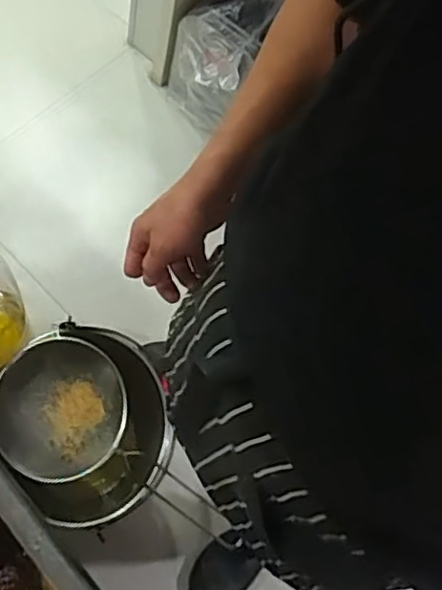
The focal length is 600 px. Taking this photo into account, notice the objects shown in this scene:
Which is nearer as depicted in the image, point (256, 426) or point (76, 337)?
point (256, 426)

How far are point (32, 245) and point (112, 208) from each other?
0.751 feet

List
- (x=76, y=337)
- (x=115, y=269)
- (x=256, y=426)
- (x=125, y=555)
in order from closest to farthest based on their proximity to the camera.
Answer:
(x=256, y=426) < (x=76, y=337) < (x=125, y=555) < (x=115, y=269)

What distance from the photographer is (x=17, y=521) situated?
2.101 ft

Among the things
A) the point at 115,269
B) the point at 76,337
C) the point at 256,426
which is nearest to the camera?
the point at 256,426

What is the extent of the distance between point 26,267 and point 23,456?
1.891 feet

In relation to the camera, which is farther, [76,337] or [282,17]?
[76,337]

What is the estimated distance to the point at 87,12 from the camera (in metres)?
1.91

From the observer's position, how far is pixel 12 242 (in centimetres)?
153.6

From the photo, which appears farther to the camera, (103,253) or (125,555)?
(103,253)

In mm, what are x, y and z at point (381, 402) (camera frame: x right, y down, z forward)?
(106, 67, 459)

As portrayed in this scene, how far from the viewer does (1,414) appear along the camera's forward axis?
3.711 ft

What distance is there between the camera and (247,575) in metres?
1.33

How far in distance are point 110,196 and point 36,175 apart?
218 mm

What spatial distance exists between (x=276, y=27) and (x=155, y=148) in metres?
1.18

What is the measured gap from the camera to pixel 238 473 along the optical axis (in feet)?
1.75

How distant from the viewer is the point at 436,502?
1.445 ft

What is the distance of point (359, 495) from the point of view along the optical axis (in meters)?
0.44

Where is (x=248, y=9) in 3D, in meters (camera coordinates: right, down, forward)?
(0.071, -0.714, 1.414)

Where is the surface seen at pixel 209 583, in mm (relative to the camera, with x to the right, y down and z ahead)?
(-37, 536, 1324)

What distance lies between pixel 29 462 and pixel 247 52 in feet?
3.22

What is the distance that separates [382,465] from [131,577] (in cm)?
100.1

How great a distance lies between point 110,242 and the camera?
5.087 feet
